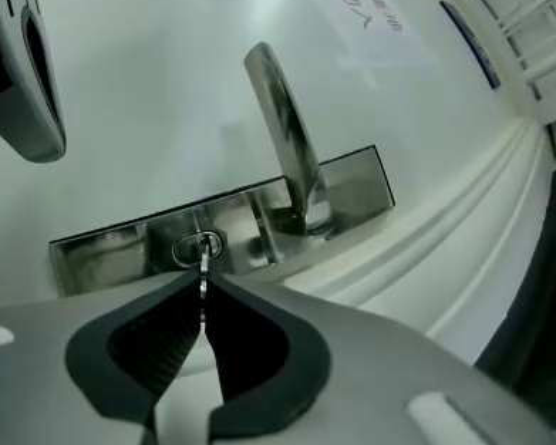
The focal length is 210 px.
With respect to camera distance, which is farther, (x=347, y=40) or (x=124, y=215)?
(x=347, y=40)

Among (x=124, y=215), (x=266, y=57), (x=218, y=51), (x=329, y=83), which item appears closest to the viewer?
(x=266, y=57)

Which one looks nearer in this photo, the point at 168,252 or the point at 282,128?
the point at 282,128

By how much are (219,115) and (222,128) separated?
13mm

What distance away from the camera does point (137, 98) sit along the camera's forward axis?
0.467ft

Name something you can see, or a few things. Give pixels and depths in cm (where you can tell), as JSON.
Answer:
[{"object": "steel lock plate", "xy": [115, 240], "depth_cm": 13.7}, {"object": "thin metal key", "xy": [205, 265]}, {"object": "lever handle", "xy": [280, 127], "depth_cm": 12.9}]

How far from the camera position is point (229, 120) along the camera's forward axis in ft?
0.58

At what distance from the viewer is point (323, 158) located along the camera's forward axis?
0.21 m

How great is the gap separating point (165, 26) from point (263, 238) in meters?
0.24

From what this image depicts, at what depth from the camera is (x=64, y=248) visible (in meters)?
0.12

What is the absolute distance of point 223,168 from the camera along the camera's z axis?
17.5 cm

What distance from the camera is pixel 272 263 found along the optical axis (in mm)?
176

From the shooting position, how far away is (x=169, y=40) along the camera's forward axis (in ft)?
0.49

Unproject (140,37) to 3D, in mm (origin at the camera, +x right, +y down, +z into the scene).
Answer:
(-134, -189, 136)

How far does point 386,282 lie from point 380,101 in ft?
0.67

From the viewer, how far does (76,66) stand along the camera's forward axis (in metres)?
0.11

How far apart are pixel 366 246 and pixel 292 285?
0.08 meters

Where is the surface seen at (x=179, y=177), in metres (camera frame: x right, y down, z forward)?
(-0.080, -0.036, 0.161)
